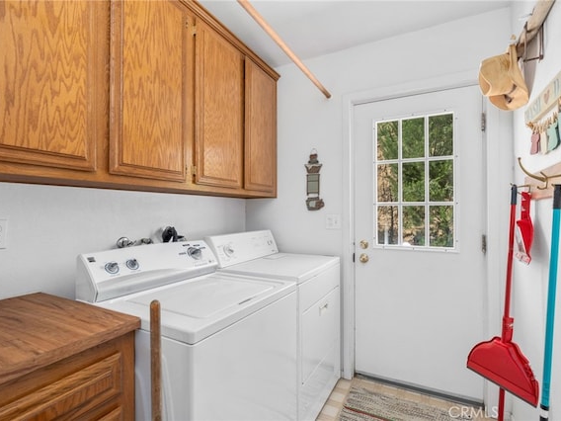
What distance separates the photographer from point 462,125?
6.66ft

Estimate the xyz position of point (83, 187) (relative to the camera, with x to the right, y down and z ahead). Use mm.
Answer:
(-986, -116, 1529)

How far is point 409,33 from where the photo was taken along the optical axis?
2.15m

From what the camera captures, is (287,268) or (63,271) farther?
(287,268)

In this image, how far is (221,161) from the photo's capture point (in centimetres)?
196

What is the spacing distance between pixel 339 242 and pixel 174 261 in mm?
1248

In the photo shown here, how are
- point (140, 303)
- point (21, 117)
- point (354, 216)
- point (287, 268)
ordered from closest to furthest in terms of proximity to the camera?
point (21, 117) < point (140, 303) < point (287, 268) < point (354, 216)

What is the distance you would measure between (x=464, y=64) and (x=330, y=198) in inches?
48.8

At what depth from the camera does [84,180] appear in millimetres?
1227

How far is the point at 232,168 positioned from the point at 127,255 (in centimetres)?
87

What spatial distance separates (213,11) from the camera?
6.27 feet

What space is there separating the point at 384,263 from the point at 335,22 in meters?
1.70

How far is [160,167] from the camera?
1525 millimetres

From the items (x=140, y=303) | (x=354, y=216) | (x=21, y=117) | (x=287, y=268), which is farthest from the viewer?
(x=354, y=216)

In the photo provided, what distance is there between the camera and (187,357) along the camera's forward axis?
99 cm

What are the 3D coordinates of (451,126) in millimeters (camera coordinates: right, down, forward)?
(1151, -566, 2066)

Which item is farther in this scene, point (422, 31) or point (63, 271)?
point (422, 31)

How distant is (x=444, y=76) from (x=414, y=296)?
4.95 ft

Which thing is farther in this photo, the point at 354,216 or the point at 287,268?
the point at 354,216

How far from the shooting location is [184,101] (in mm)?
1665

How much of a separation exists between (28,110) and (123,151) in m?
0.37

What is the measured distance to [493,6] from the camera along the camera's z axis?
6.17 ft

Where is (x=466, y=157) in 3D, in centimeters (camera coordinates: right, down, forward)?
(122, -35, 202)
